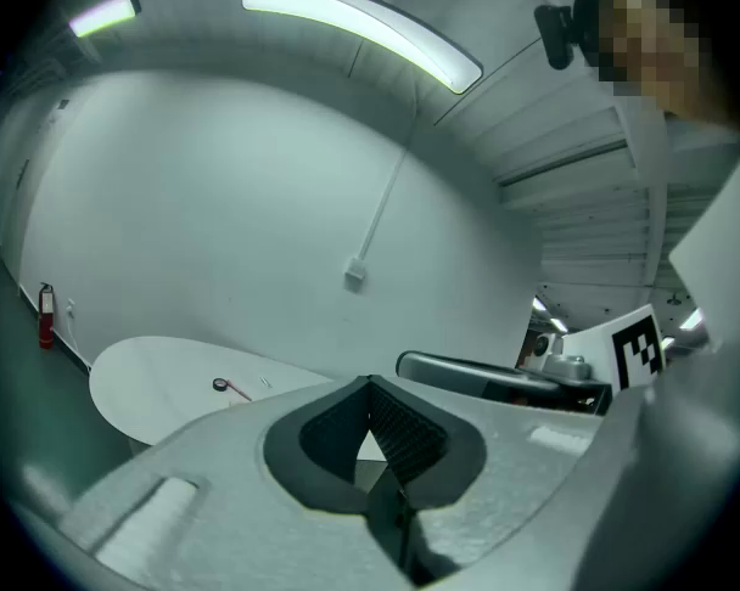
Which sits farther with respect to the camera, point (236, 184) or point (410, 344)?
point (410, 344)

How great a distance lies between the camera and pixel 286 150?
2.444 feet

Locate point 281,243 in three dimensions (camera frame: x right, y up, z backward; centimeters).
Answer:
(-42.1, 24.4, -80.6)

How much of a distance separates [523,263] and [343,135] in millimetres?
1917

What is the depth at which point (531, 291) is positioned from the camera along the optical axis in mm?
1599

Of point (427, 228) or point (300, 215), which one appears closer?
point (300, 215)

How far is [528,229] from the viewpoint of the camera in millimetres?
1513

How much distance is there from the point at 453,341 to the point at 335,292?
0.895m

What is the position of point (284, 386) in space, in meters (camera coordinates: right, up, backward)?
(-0.353, -0.377, -0.681)

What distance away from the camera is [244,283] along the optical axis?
2.514ft

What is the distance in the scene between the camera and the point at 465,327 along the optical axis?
125.8cm

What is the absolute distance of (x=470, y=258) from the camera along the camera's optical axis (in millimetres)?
1214

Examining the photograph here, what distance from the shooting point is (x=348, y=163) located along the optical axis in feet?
2.832

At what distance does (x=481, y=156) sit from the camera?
1.149m

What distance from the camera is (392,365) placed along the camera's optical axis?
1070 millimetres

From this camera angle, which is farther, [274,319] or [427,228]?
[427,228]

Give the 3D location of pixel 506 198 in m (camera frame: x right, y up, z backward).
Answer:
(1.191, 0.831, -1.249)

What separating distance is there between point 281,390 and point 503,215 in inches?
78.61

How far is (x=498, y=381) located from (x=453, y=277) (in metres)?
1.207

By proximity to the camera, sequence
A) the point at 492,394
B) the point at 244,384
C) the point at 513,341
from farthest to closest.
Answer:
the point at 513,341
the point at 244,384
the point at 492,394

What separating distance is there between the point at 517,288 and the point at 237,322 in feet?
7.159

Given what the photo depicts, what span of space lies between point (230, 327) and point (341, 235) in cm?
71.5

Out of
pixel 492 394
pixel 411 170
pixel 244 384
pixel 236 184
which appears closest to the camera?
pixel 492 394
